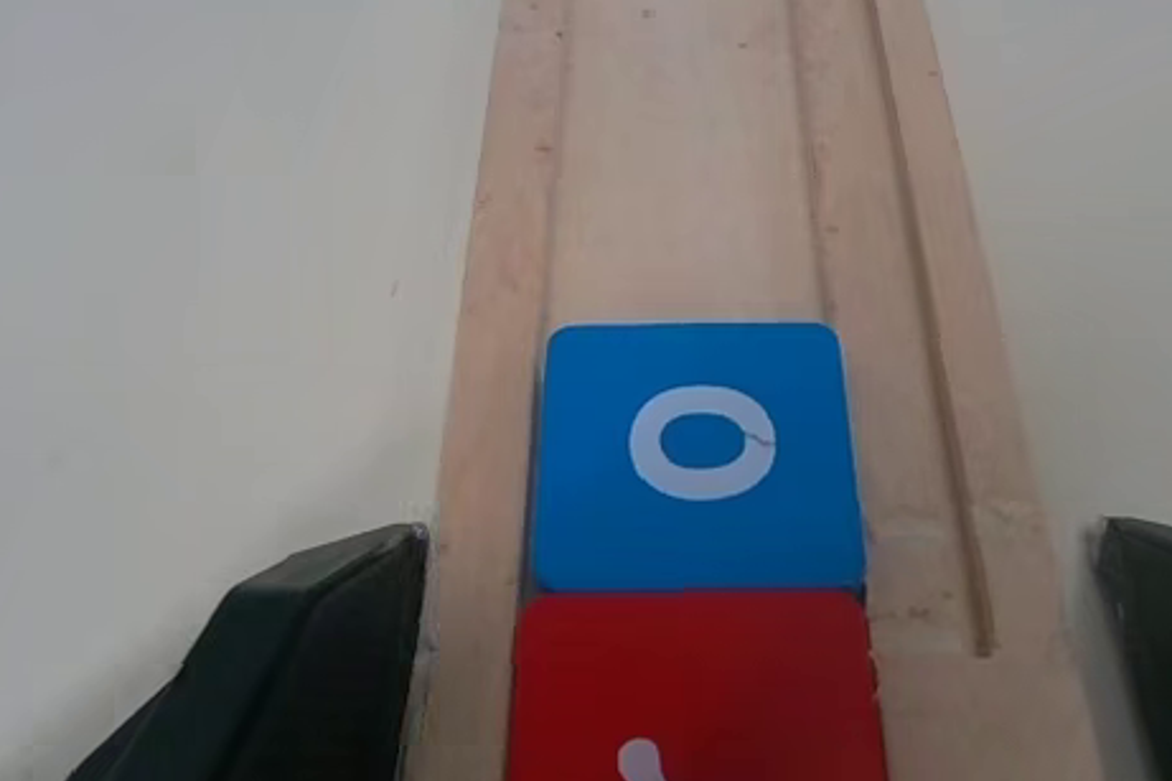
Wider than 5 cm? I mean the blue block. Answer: no
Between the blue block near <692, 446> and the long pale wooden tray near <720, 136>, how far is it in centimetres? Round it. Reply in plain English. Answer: The segment joining the long pale wooden tray near <720, 136> and the blue block near <692, 446> has a length of 6 cm.
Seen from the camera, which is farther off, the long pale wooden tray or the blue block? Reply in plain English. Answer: As for the long pale wooden tray and the blue block, the farther away is the long pale wooden tray.
